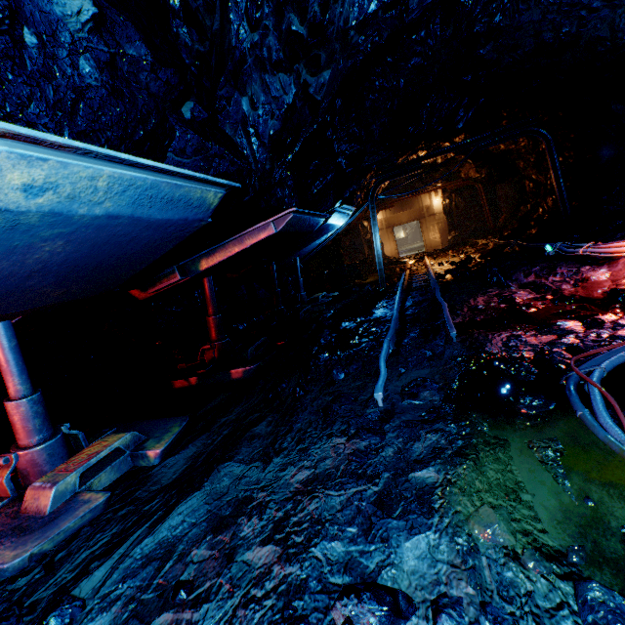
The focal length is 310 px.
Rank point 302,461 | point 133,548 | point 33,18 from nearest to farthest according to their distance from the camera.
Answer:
point 33,18 < point 133,548 < point 302,461

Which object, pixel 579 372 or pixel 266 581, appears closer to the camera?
pixel 266 581

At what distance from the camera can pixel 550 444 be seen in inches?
81.0

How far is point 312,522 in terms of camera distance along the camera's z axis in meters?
1.85

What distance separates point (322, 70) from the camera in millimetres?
2826

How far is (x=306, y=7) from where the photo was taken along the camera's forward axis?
2289 millimetres

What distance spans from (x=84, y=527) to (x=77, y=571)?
45cm

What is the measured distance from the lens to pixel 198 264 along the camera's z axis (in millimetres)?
4445

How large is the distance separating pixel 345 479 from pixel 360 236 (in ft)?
63.9

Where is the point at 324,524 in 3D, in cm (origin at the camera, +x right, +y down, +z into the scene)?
(7, 124, 182)

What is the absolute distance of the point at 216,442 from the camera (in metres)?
3.09

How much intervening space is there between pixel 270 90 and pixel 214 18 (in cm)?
89

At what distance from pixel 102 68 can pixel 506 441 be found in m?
3.33

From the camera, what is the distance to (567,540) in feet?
4.84

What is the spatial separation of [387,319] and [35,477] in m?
5.27

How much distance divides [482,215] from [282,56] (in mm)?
19731

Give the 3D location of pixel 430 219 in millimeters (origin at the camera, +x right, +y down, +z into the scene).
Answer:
(7867, -6235, 20891)

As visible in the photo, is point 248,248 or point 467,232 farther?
point 467,232

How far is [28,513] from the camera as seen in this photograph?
95.3 inches

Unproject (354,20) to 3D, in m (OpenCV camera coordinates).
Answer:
(0.32, -2.23, 2.39)

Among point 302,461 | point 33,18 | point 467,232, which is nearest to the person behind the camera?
point 33,18

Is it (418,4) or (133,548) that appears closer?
(133,548)

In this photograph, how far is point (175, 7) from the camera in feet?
8.68
